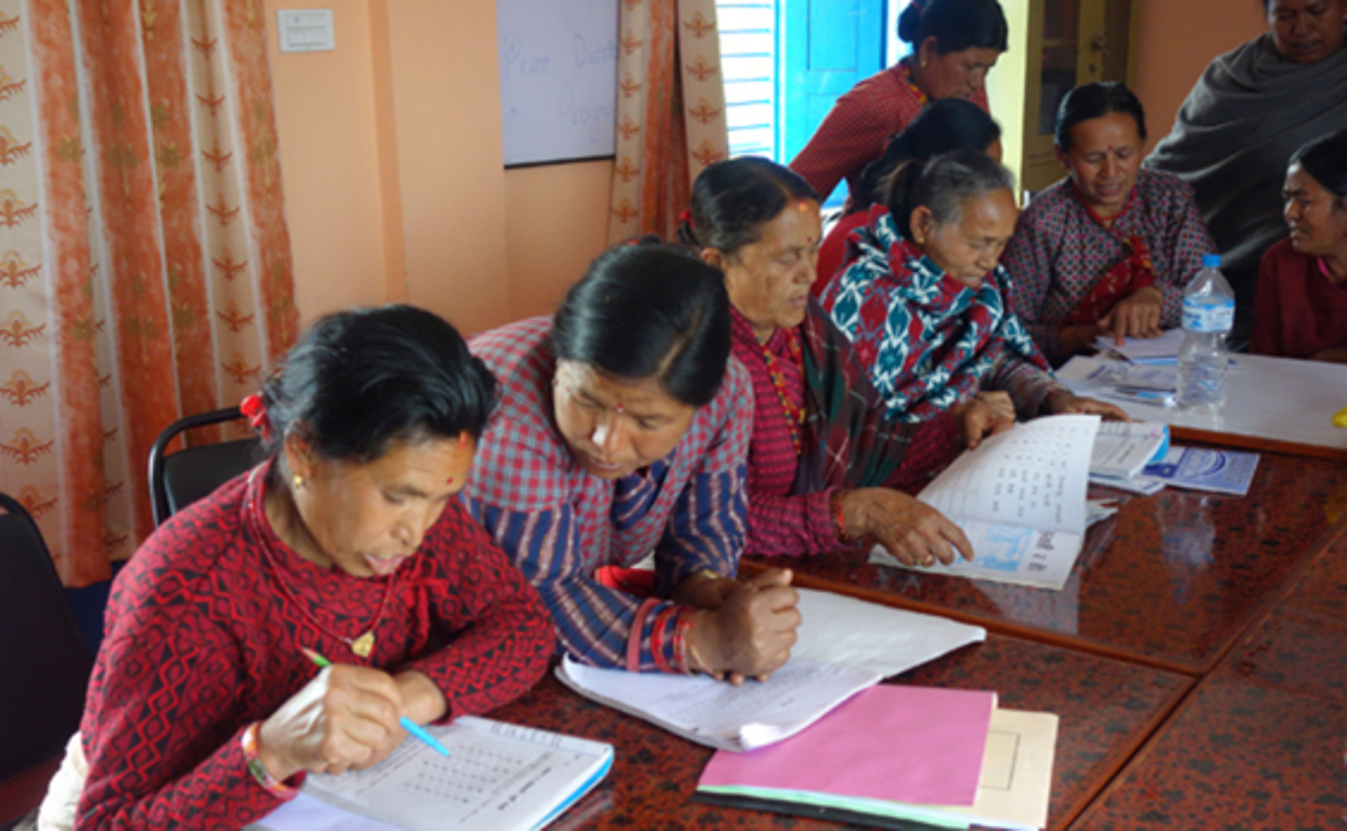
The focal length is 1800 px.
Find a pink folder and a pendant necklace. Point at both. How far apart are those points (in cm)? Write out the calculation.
Pink folder: pixel (875, 748), depth ≈ 164.5 cm
Pendant necklace: pixel (268, 552), depth ≈ 167.6 cm
Gap across the image ≈ 58.9 cm
Depth gap = 167.6 − 164.5 = 3.1 cm
Straight-line distance = √(gap across the image² + depth gap²) = √(58.9² + 3.1²) = 59.0 cm
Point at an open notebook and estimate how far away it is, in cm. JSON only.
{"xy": [796, 686], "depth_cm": 176.8}
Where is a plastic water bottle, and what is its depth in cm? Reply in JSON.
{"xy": [1204, 340], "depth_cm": 298.5}
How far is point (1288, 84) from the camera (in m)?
4.011
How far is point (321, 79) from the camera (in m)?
3.558
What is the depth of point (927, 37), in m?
3.859
